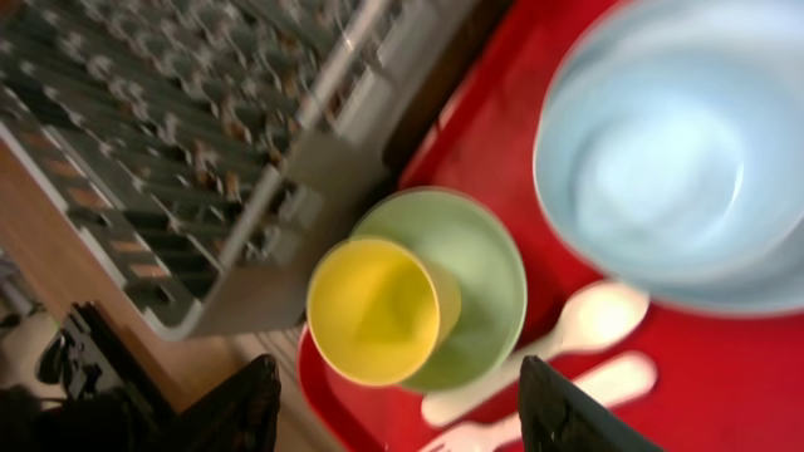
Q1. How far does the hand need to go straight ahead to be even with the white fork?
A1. 103 millimetres

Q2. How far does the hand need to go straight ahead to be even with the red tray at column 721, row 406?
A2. 87 millimetres

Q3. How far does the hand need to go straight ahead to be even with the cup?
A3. 157 millimetres

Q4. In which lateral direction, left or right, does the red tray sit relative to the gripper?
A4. right

